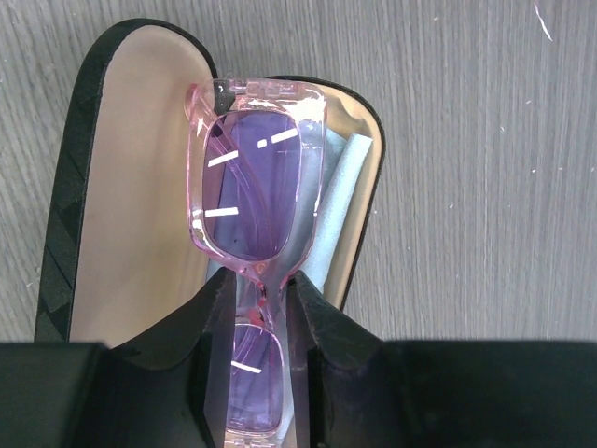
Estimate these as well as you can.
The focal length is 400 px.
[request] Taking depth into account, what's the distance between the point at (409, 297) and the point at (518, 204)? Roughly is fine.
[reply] 10 centimetres
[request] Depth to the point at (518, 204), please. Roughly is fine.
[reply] 26 centimetres
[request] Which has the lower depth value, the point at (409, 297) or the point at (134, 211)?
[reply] the point at (134, 211)
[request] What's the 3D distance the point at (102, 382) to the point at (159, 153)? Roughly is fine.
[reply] 11 centimetres
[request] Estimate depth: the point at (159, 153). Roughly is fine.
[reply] 13 centimetres
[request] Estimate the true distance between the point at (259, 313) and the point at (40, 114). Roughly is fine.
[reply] 10 centimetres
